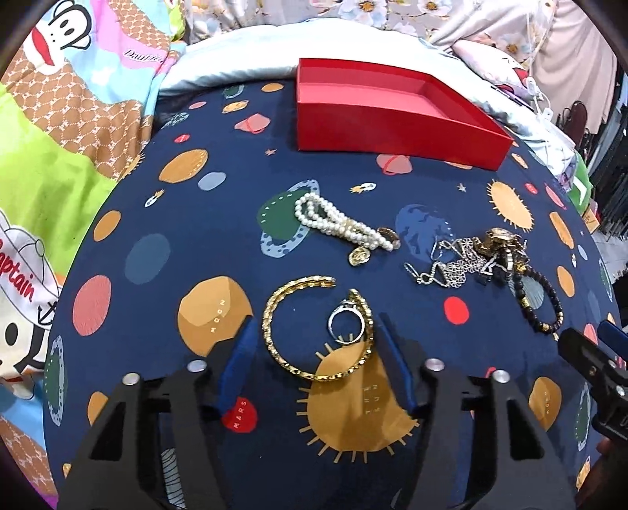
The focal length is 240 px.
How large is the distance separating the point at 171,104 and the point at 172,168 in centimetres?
28.7

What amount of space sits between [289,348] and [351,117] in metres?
0.180

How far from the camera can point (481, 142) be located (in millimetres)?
189

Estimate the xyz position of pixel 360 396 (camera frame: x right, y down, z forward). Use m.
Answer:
(0.023, 0.071, 0.105)

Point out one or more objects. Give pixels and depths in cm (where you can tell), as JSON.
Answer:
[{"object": "silver ring", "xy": [345, 309]}, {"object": "open red box", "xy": [392, 121], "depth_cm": 18.1}, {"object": "pearl bracelet", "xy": [333, 223]}, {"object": "gold bangle", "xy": [266, 325]}]

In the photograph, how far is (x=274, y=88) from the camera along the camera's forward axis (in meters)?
0.322

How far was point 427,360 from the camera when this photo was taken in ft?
0.241

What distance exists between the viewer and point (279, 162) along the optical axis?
20.0 cm

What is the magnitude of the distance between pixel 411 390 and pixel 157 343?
0.131 m

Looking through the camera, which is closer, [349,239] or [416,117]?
[349,239]

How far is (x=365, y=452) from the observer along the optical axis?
88mm

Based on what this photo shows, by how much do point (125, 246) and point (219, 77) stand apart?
0.339 meters

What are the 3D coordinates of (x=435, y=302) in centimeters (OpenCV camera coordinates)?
(7.5, 2.9, 13.4)

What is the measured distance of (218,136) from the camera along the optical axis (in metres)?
0.230

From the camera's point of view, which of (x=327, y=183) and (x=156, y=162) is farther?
(x=156, y=162)

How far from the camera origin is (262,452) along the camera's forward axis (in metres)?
0.086

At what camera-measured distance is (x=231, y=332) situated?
4.73 inches

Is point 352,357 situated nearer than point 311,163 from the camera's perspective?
Yes
